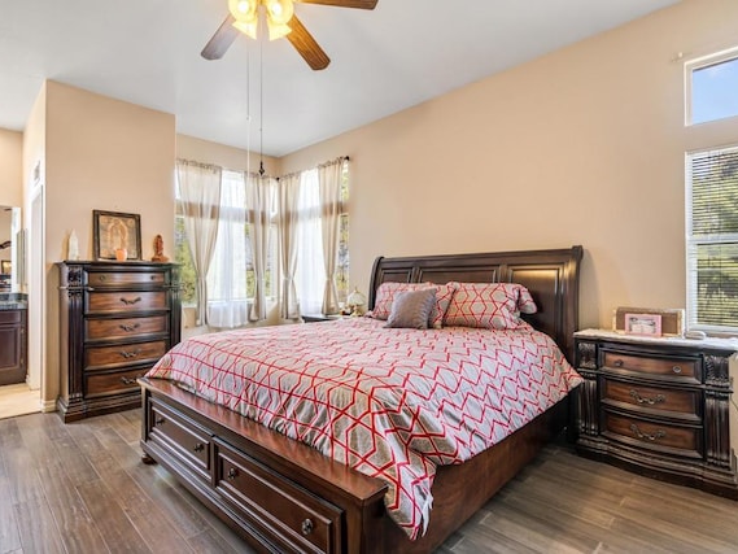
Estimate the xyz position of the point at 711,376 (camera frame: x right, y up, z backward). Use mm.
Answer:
(1941, -567, -2314)

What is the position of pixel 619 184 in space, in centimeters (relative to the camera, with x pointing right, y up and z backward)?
(186, 68, -301)

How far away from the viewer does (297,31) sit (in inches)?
91.6

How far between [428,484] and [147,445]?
201 centimetres

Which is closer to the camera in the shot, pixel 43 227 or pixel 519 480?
pixel 519 480

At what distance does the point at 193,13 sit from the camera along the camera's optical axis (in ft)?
9.07

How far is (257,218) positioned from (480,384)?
442cm

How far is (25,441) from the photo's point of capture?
9.74 feet

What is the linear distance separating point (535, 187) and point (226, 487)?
3.17m

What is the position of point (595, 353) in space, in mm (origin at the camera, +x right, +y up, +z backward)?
(1528, -516, -2731)

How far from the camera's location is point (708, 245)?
8.96 feet

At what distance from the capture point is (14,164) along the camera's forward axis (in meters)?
4.69

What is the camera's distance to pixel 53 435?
3.10 m

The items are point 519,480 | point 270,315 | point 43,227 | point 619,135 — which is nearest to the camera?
point 519,480

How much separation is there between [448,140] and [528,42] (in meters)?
1.09

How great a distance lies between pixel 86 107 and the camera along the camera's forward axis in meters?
3.81

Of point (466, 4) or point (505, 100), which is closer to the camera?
point (466, 4)

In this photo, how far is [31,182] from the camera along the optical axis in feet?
14.0

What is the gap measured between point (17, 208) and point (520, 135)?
5674mm

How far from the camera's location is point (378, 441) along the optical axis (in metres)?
1.44

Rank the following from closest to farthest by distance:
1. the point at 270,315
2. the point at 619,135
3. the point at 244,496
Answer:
the point at 244,496
the point at 619,135
the point at 270,315

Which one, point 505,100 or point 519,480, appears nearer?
point 519,480

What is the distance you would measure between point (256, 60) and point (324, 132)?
69.3 inches
